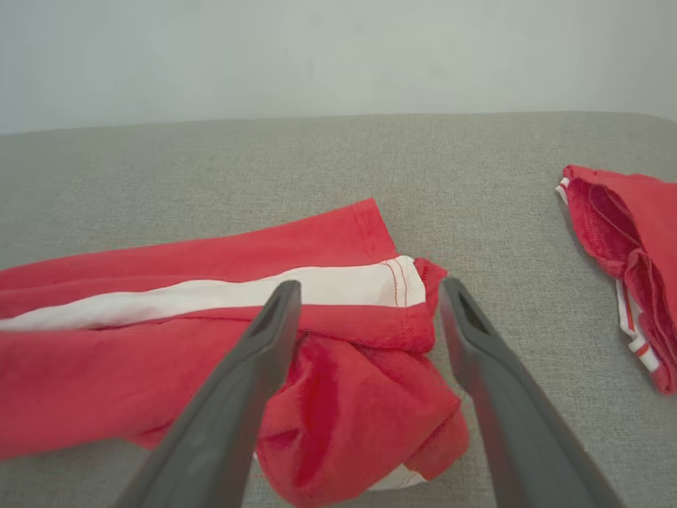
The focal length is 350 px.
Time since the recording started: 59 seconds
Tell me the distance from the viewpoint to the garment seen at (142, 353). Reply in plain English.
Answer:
The camera is separated from the garment seen at (142, 353) by 0.157 m.
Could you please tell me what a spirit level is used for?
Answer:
A spirit level is used to check whether a surface is perfectly horizontal or vertical.
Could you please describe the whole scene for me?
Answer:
Red fabric with white stripes or trim lies loosely folded on a grey surface, with one part across the left and centre and another at the right edge. Two dark gripper fingers reach in from the bottom of the view. A plain, pale background runs along the top.
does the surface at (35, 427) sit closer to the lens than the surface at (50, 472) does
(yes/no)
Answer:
Yes.
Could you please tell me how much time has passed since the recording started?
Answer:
59 seconds
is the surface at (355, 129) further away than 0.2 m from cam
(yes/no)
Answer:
Yes.
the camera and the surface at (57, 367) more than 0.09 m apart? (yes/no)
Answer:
Yes.
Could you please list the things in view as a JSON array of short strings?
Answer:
["red fabric with a white stripe", "red fabric with white trim", "grey surface", "pale wall or backdrop", "gripper fingers"]
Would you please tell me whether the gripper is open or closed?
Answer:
It is open.
